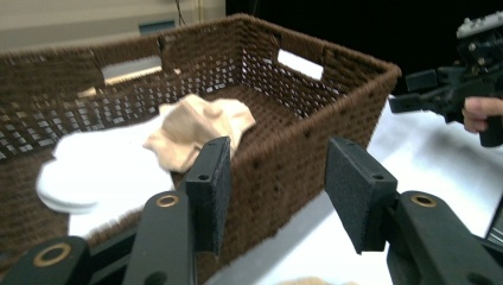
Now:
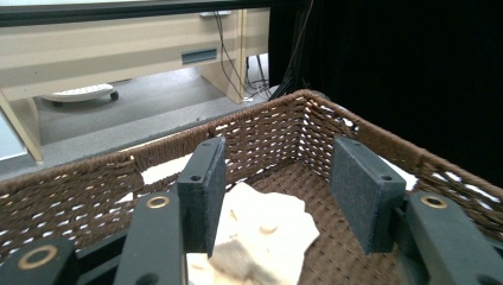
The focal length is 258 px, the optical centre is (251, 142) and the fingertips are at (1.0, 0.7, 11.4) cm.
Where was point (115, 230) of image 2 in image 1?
[83, 122]
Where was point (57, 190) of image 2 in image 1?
[28, 73]
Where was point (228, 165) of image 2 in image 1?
[179, 75]
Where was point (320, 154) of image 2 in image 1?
[259, 70]
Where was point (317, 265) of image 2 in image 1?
[253, 142]
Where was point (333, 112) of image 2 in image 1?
[264, 29]
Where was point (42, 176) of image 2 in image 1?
[13, 55]
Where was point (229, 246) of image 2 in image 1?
[177, 111]
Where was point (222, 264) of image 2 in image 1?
[174, 131]
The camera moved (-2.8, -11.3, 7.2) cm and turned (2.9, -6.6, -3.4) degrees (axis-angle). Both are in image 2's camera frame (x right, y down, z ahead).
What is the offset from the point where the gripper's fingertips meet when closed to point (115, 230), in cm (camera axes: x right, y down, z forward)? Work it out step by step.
Match in image 1: (83, 122)
Lens distortion: small
Without the rotation = (83, 122) rotated by (-2.9, 6.6, 3.4) degrees = (124, 128)
Parallax in y = 128 - 230 = -102 px
Pixels from centre = 128 - 142 = -14 px
Depth = (focal length * move down - pixels from centre * move ahead) / parallax = (258 * (-11.3) - (-14) * 7.2) / (-102) = (-2915.4 - (-100.8)) / (-102) = -2814.6 / (-102) = 27.6 cm
Right of the camera ~ -14.7 cm
Down from the camera ~ 9.5 cm
From the fingertips = (right, down, depth) - fingertips = (-14.7, 9.5, 27.6) - (1.0, 0.7, 11.4) = (-15.7, 8.8, 16.2) cm
Between the fingers? no
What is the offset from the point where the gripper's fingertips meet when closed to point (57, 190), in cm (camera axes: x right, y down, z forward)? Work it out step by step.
Match in image 1: (28, 73)
Lens distortion: small
Without the rotation = (28, 73) rotated by (-2.9, 6.6, 3.4) degrees = (81, 81)
Parallax in y = 81 - 190 = -109 px
Pixels from centre = 81 - 142 = -61 px
Depth = (focal length * move down - pixels from centre * move ahead) / parallax = (258 * (-11.3) - (-61) * 7.2) / (-109) = (-2915.4 - (-439.2)) / (-109) = -2476.2 / (-109) = 22.7 cm
Right of the camera ~ -17.3 cm
Down from the camera ~ 4.3 cm
From the fingertips = (right, down, depth) - fingertips = (-17.3, 4.3, 22.7) - (1.0, 0.7, 11.4) = (-18.3, 3.6, 11.3) cm
Between the fingers? no
